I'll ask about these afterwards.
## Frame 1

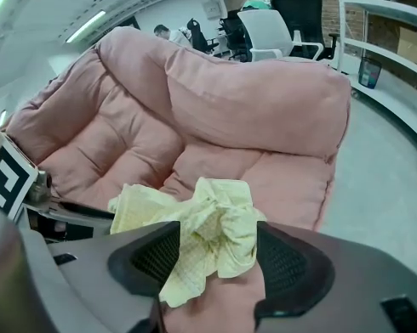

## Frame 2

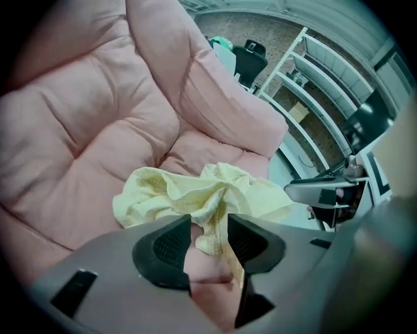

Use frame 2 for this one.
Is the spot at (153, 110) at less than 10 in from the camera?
yes
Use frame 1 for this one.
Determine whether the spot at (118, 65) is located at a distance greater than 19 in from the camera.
no
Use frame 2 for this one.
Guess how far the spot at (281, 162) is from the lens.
It's 55.8 in away.
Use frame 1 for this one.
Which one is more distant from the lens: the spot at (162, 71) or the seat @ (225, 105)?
It would be the spot at (162, 71).
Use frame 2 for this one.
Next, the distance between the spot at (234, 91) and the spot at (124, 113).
About 10.3 in, straight-line.
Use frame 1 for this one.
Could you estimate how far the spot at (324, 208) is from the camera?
That's 7.1 in.
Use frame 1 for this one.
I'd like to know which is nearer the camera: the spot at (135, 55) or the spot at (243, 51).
The spot at (135, 55) is nearer the lens.
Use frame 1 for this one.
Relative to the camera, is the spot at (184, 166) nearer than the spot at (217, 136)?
no
